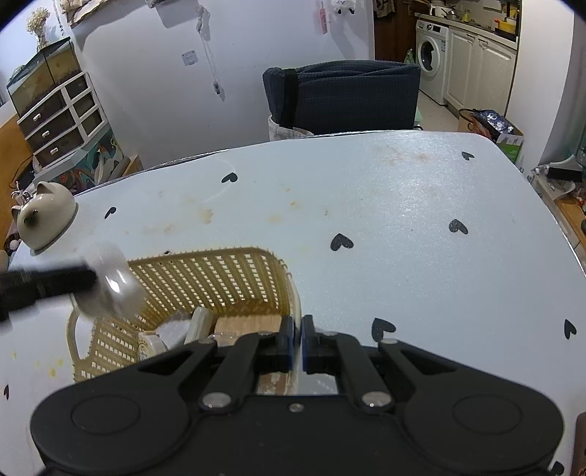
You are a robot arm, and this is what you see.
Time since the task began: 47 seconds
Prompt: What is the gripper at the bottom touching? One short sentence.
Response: It appears to be touching the rim of the beige bin.

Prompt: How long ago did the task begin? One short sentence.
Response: The task began 47 seconds ago.

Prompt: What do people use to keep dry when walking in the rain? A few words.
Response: An umbrella or a raincoat

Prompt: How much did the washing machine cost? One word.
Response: Unknown

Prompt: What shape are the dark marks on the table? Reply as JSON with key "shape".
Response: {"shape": "heart"}

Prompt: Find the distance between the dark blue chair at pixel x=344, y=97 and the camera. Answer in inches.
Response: 21.6 inches

